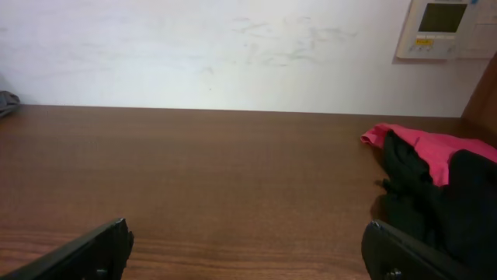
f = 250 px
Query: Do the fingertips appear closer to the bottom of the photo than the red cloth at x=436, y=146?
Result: Yes.
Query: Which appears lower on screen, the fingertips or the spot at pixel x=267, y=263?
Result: The spot at pixel x=267, y=263 is lower in the picture.
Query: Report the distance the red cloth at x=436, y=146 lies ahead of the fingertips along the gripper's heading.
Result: Estimated 28.7 centimeters.
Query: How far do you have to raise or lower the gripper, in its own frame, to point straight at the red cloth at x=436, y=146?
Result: Move 10.4 centimeters down.
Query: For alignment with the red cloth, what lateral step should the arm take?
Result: For the red cloth: 30.0 centimeters right.
